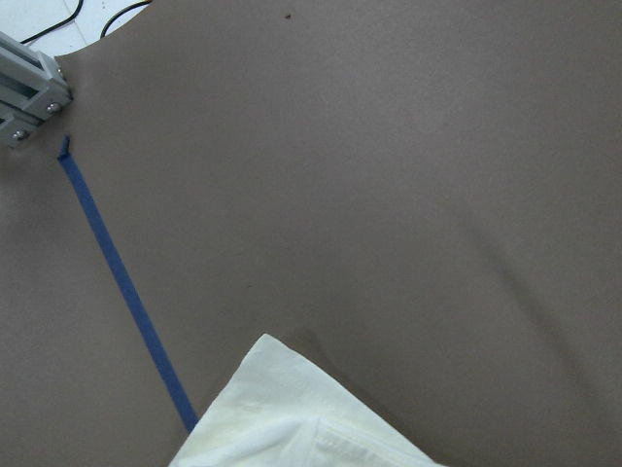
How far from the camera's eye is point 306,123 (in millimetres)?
281

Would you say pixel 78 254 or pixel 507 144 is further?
pixel 78 254

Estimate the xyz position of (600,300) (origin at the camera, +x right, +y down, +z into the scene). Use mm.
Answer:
(144, 34, 224)

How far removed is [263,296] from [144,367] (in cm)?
9.1

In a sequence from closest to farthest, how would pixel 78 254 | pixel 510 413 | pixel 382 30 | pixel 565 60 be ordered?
pixel 510 413 < pixel 565 60 < pixel 382 30 < pixel 78 254

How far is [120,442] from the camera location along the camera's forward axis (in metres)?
0.282

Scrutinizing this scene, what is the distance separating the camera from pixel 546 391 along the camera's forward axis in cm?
22.4

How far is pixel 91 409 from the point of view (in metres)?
0.290

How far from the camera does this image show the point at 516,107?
0.820 ft

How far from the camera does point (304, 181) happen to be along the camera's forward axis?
27.5 centimetres

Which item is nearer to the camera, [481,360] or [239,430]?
[481,360]

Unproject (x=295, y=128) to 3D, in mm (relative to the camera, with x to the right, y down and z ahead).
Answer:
(-10, -65, 283)

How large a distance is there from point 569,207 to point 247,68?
0.691 ft

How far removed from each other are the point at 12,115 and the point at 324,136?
22.1cm

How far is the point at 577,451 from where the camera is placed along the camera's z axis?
0.217m

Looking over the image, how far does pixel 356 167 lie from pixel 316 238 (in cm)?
4.9

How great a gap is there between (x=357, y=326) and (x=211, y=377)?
0.095 meters

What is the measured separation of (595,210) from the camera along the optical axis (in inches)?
9.06

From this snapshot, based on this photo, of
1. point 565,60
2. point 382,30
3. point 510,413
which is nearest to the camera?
point 510,413

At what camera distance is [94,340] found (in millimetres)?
296

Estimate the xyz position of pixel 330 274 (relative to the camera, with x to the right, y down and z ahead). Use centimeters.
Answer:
(1.1, 2.5, 26.3)

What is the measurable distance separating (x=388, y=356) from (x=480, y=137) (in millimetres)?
132

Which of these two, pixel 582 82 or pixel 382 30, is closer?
pixel 582 82
